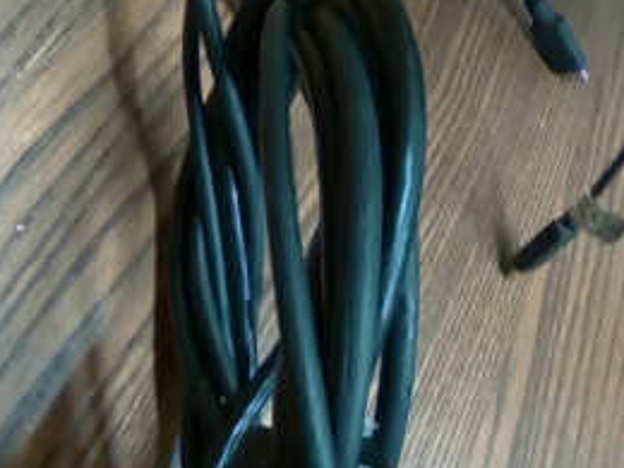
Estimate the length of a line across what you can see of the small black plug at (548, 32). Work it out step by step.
Actual span ≈ 3.2 cm
Edge pixels: (531, 1), (573, 74)
Apparent span = √((573 − 531)² + (74 − 1)²) = 84 px
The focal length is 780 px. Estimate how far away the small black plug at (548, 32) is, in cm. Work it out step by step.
Depth = focal length × actual span / apparent span = 780 × 3.2 / 84 = 29.7 cm
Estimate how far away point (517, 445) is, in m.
0.245
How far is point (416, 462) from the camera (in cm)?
21.5
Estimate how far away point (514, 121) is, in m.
0.269
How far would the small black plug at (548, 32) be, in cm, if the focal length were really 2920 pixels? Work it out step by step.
Depth = focal length × actual span / apparent span = 2920 × 3.2 / 84 = 111.2 cm
